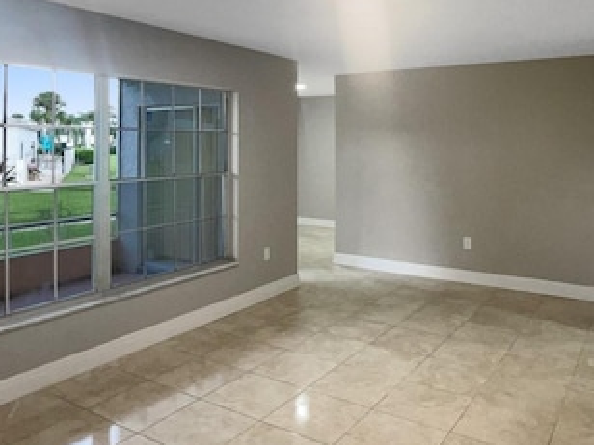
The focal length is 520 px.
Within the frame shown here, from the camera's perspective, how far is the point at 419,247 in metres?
6.08

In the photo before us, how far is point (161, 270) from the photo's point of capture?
4418 mm

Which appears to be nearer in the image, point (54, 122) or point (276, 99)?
point (54, 122)

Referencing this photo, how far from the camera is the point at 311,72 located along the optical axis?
612 cm

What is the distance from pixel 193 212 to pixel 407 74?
3.06 meters

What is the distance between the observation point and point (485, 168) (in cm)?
558

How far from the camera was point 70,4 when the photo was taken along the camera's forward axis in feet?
10.7

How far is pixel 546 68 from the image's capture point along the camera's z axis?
200 inches

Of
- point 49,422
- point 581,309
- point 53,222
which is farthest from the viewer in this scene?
point 581,309

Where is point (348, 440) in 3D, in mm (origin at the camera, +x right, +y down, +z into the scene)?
(265, 1093, 2678)

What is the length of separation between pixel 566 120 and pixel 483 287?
6.33 ft

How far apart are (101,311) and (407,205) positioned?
373 cm

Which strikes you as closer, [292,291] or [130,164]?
[130,164]

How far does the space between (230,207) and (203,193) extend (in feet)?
0.91

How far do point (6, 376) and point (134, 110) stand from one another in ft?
6.75

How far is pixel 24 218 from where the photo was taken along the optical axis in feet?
11.3

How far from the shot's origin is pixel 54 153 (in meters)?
3.41

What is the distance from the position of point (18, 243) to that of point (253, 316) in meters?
1.98

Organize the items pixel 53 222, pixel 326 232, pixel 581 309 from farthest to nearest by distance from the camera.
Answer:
pixel 326 232 → pixel 581 309 → pixel 53 222

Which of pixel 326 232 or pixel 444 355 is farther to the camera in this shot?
pixel 326 232

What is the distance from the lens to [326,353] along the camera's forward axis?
381cm

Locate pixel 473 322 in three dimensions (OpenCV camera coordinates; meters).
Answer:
(1.53, 0.85, 4.46)

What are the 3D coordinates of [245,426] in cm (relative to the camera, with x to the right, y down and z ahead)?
(-26, 107, 282)
